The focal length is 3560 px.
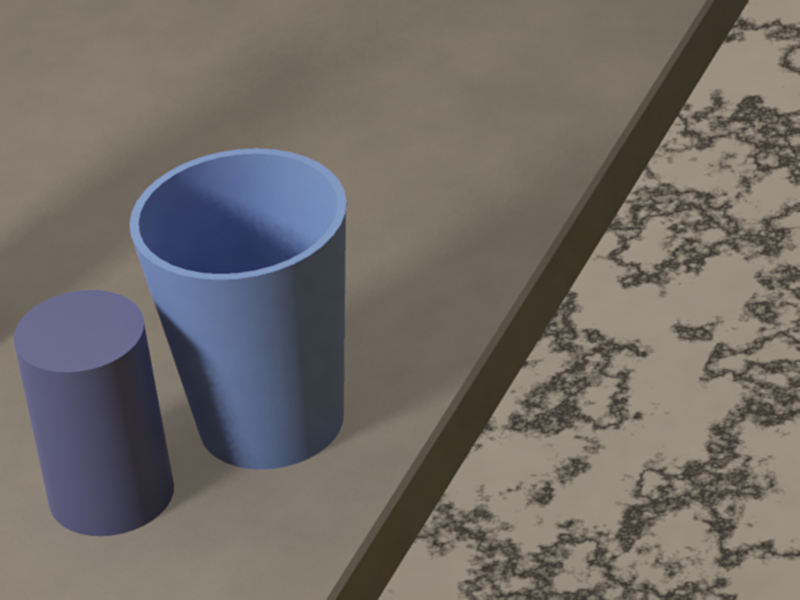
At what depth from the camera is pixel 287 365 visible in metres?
1.227

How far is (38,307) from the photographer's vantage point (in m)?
1.226

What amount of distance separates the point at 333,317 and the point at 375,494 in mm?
65

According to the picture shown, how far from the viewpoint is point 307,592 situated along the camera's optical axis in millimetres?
1207

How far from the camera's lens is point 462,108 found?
4.672 ft

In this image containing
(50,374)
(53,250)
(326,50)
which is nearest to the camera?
(50,374)

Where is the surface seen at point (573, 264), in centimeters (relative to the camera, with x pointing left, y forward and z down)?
(-6.7, 136.8, -1.4)

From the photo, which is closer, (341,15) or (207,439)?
(207,439)

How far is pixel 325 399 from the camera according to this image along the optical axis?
1251 millimetres

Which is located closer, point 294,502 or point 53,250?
point 294,502

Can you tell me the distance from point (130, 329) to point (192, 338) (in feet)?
0.077

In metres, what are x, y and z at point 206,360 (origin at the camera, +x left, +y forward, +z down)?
(0.067, 1.226, 0.021)

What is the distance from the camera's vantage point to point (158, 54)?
1.477 meters

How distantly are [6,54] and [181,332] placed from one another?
0.990ft

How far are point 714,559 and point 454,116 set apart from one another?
32.54 inches

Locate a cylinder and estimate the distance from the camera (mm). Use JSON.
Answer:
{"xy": [94, 412], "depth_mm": 1207}

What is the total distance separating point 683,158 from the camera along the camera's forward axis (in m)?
2.527

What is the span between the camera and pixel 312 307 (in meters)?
1.217
